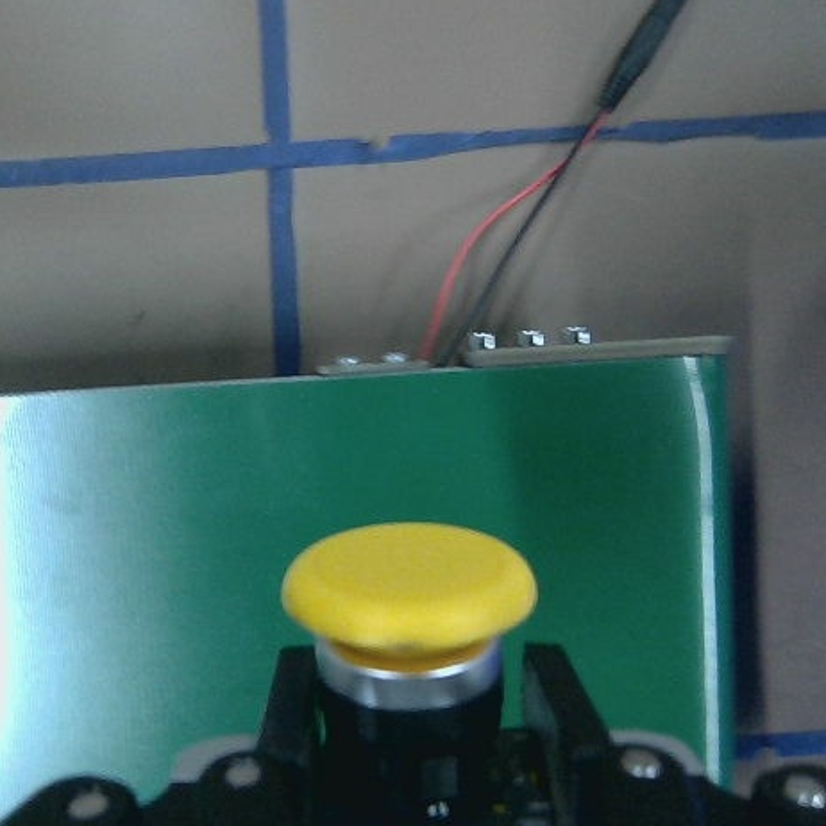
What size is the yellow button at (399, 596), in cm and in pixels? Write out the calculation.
Real size: about 4.4 cm
Edges: (283, 603), (535, 589)
Size in pixels = sqrt((535 - 283)^2 + (603 - 589)^2) = 252 px
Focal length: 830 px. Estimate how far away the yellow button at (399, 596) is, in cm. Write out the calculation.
Distance from the camera = focal length * real size / size in pixels = 830 * 4.4 / 252 = 14.5 cm
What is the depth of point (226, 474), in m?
0.252
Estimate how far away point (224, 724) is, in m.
0.256
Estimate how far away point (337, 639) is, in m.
0.137
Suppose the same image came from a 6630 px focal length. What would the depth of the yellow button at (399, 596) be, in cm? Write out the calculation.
Distance from the camera = focal length * real size / size in pixels = 6630 * 4.4 / 252 = 115.8 cm
